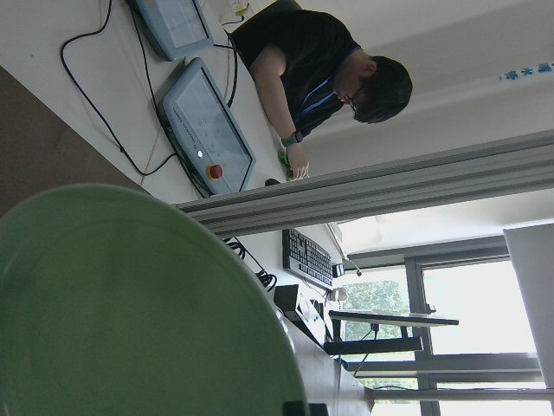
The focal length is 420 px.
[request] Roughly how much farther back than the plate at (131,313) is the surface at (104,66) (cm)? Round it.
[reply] Roughly 53 centimetres
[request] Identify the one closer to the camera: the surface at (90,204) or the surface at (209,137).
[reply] The surface at (90,204)
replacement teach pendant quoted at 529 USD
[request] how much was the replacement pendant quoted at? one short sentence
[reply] It was quoted at 529 USD.
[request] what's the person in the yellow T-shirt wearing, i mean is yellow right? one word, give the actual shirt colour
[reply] Black
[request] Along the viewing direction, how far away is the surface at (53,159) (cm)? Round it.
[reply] Roughly 44 centimetres
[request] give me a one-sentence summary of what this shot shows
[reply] A sideways view of a lab-like room with a large green round object up close, a person in a dark T-shirt at a white table with control tablets, and a keyboard near bright windows.
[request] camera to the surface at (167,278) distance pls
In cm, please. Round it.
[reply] Roughly 18 centimetres
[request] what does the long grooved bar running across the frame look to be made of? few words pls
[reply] metal, probably aluminium
